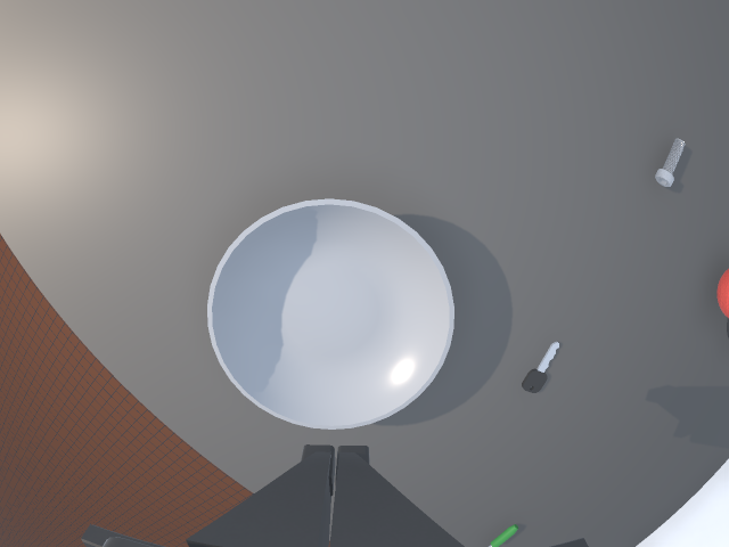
Query: What's the depth of the bolt at (669,164) in this frame?
(1) 47 cm (2) 220 cm (3) 22 cm (4) 102 cm
Result: 3
Query: For my depth test, please say which of point (669,527) and point (284,349) is the farther object.
(1) point (284,349) (2) point (669,527)
Result: 2
Query: does the plug at (504,536) sit closer to the lens than the key at (539,374) does
(1) No (2) Yes
Result: 1
Query: What's the distance from my viewpoint to point (62,111)?
(1) 19 cm (2) 3 cm (3) 5 cm (4) 10 cm
Result: 1
Query: Quick one: depth of point (259,431)?
(1) 26 cm (2) 43 cm (3) 72 cm
Result: 1
Query: Has the bowl at (330,313) got more than 50 cm of space between it and the camera?
(1) Yes (2) No
Result: 2
Query: Please report the distance between the lens and point (574,146).
(1) 22 cm (2) 48 cm (3) 10 cm (4) 104 cm
Result: 1
